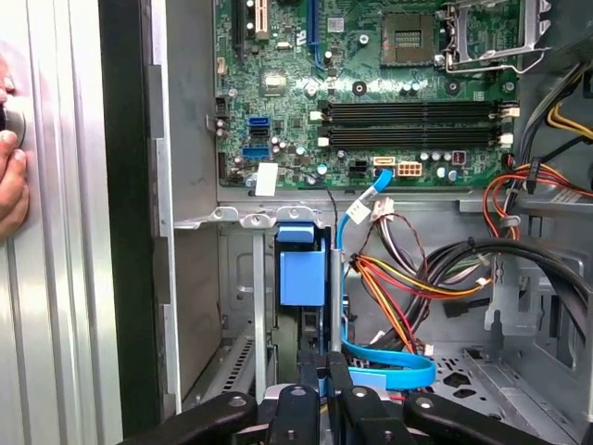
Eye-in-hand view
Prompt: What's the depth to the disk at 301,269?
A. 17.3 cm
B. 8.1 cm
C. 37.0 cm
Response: A

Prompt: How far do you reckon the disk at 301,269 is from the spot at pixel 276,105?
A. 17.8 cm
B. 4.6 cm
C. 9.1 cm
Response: A

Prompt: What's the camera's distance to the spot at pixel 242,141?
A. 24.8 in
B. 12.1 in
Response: B

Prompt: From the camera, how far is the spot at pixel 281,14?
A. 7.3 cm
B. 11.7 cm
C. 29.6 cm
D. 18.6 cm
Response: C

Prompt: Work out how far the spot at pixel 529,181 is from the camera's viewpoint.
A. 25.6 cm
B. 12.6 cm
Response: A

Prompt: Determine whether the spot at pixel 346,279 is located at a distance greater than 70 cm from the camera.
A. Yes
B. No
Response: B

